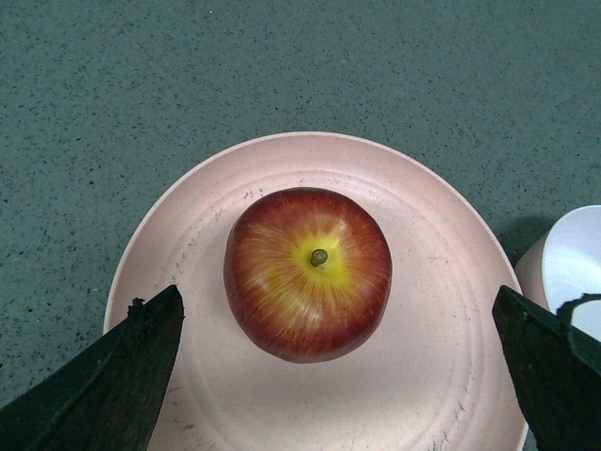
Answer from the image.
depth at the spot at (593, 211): 235 millimetres.
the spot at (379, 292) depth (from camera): 154 millimetres.
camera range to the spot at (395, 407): 202 millimetres.
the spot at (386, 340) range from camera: 216 millimetres.
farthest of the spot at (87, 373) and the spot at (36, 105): The spot at (36, 105).
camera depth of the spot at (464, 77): 332 millimetres.
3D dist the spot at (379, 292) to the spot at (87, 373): 112 millimetres.
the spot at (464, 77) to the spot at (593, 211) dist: 163 millimetres.
